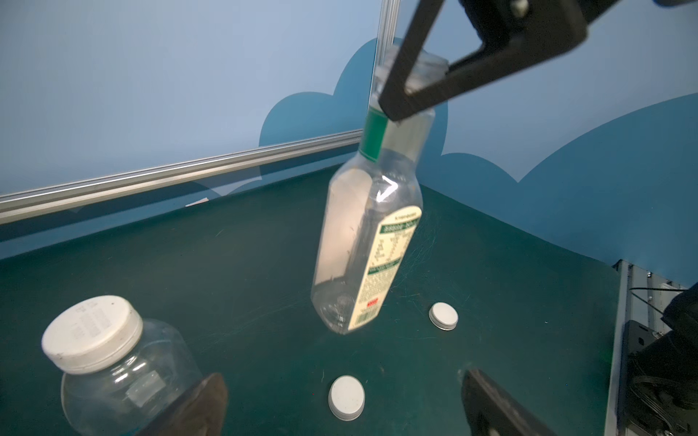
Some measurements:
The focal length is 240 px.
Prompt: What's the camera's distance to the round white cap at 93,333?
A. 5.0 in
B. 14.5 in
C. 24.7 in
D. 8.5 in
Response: A

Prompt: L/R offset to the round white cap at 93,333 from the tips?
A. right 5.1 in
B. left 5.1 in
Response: B

